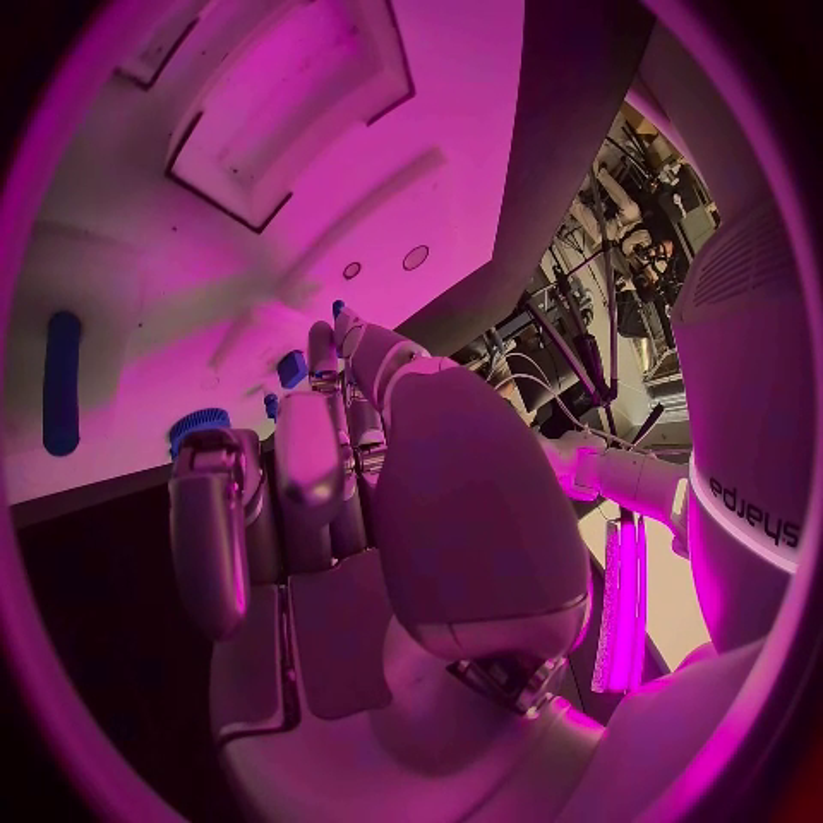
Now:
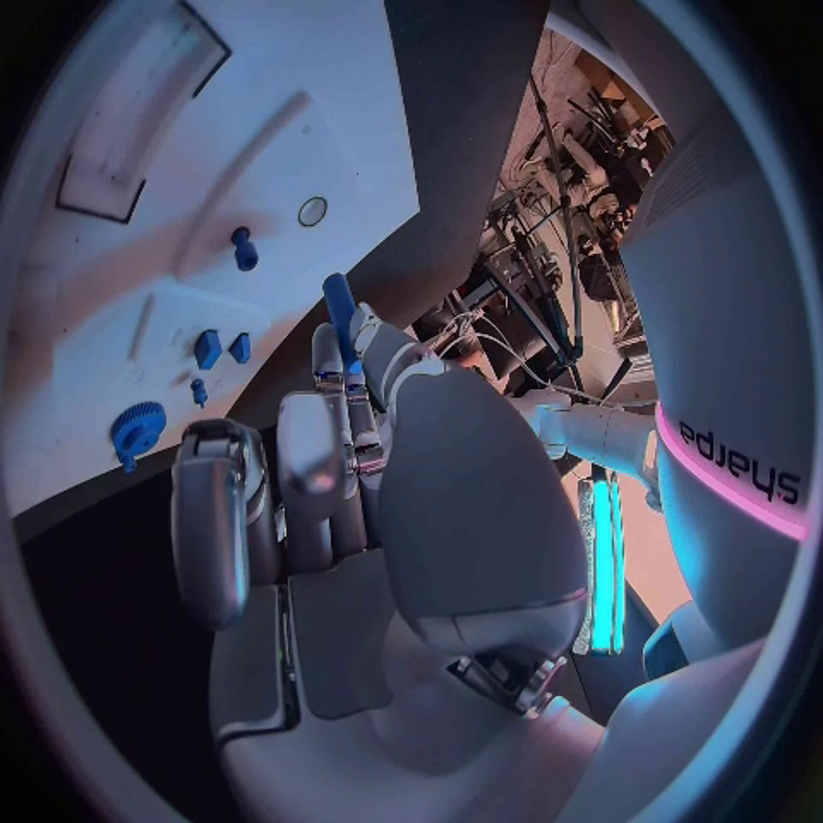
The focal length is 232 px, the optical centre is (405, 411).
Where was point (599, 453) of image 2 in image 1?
[630, 498]
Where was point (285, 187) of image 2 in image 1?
[401, 233]
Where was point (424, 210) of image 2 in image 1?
[494, 258]
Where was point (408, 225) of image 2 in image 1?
[479, 271]
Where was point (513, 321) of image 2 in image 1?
[549, 356]
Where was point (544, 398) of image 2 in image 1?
[581, 441]
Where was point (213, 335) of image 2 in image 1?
[299, 356]
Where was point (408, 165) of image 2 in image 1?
[494, 222]
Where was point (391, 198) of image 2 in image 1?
[473, 246]
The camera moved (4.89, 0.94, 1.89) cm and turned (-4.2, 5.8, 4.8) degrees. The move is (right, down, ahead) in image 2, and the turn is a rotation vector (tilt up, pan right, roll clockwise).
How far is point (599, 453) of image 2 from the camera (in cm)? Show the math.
Match in image 1: (630, 498)
Lens distortion: too large to triangulate
Depth ≈ 31.9 cm
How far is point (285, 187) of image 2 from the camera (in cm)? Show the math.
Match in image 1: (401, 233)
Lens distortion: too large to triangulate
Depth ≈ 10.3 cm
